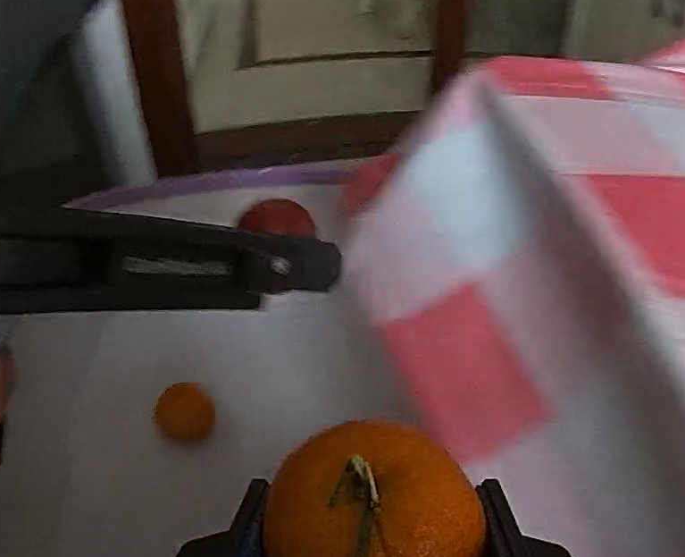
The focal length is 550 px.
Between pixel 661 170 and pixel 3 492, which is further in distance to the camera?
pixel 3 492

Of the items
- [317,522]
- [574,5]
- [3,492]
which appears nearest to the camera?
[317,522]

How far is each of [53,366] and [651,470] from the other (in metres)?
0.383

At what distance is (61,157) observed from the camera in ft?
4.347

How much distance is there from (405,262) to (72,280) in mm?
113

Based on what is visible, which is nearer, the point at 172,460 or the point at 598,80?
the point at 598,80

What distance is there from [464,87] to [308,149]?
130.1 cm

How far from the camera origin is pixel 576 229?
151 millimetres

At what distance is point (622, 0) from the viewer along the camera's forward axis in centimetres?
95.0

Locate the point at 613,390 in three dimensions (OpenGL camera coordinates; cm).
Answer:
(7.0, -2.7, -12.7)

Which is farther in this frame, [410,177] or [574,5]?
[574,5]

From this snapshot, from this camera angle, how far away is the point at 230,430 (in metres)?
0.347

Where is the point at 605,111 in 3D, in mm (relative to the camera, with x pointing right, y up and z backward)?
(105, 72, -200)

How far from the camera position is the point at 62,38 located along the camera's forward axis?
10.6 centimetres

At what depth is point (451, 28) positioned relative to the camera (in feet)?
4.392

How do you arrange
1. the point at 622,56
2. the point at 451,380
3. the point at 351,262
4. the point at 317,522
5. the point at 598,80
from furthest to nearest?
the point at 622,56, the point at 598,80, the point at 351,262, the point at 451,380, the point at 317,522

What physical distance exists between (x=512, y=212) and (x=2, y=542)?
31.8 centimetres

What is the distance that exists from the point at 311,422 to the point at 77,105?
122.2cm

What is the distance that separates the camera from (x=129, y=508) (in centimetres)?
30.5

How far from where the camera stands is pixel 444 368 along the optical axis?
6.46 inches

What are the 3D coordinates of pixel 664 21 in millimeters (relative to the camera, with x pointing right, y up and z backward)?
(590, 514, -834)

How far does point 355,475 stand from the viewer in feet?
0.297

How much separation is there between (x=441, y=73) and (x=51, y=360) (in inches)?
52.32
